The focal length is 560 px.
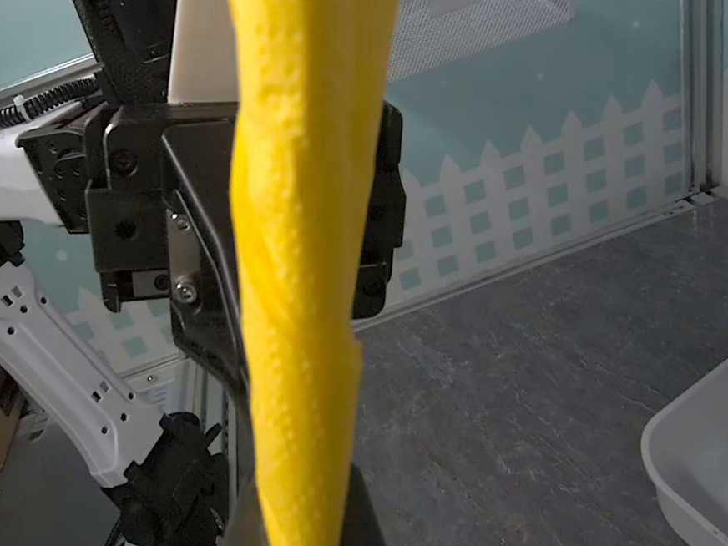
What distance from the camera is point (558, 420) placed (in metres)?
0.61

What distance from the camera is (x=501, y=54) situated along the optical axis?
0.73 m

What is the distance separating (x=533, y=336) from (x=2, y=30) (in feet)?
2.31

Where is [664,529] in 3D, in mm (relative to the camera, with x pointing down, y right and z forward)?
(188, 239, 516)

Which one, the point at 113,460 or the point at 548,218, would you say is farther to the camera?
the point at 548,218

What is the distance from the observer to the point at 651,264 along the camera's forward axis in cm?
74.8

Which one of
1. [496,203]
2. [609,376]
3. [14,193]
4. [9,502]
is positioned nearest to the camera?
[14,193]

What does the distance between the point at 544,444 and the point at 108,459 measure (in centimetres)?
40.6

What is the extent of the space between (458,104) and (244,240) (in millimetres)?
742

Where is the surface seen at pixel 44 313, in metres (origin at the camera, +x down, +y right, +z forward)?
(0.029, -0.257, 0.432)

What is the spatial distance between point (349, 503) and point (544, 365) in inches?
24.30

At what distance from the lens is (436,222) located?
0.84 meters

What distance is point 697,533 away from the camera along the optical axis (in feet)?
1.53

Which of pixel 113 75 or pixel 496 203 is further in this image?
pixel 496 203

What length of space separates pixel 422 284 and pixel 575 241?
0.23 metres

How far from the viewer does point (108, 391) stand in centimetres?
46.7

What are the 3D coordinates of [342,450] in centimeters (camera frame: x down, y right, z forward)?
(1.9, -0.3, 6.9)

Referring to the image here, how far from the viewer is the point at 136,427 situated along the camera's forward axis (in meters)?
0.48

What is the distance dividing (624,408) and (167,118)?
1.878 ft

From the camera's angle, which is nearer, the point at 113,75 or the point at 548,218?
the point at 113,75

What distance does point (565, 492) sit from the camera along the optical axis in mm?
557

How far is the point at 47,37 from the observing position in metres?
0.59

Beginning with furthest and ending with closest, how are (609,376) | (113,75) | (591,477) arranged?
(609,376)
(591,477)
(113,75)
